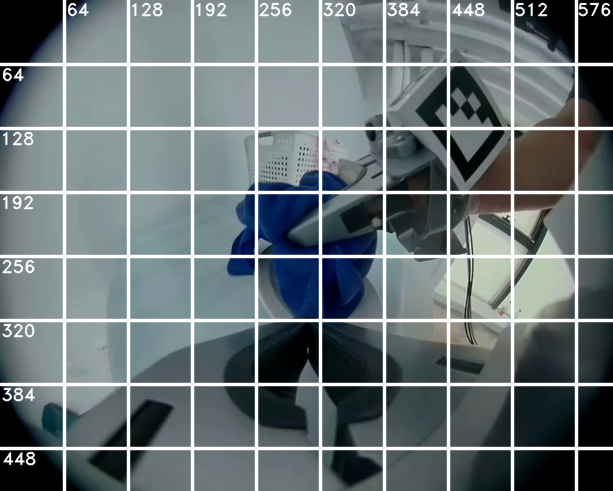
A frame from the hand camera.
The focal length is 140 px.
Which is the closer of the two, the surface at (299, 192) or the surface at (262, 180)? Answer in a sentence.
Weighing the surface at (299, 192) against the surface at (262, 180) for camera distance, the nearer is the surface at (299, 192).

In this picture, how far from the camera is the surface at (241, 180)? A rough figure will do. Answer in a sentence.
The surface at (241, 180) is at a depth of 499 millimetres.

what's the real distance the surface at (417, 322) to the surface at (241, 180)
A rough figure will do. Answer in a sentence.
Going straight from the surface at (417, 322) to the surface at (241, 180) covers 643 millimetres.

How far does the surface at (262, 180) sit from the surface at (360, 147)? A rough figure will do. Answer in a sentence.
The distance of the surface at (360, 147) from the surface at (262, 180) is about 1138 millimetres.

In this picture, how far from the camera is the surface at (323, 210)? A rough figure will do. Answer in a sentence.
From where the picture was taken, the surface at (323, 210) is about 108 millimetres away.

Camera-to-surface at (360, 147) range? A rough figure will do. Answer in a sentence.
The surface at (360, 147) lies at roughly 1128 millimetres from the camera.

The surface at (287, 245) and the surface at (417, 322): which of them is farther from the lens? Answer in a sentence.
As for the surface at (287, 245) and the surface at (417, 322), the farther away is the surface at (417, 322).

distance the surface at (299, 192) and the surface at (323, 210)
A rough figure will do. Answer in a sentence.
Taking depth into account, the surface at (299, 192) and the surface at (323, 210) are 28 millimetres apart.

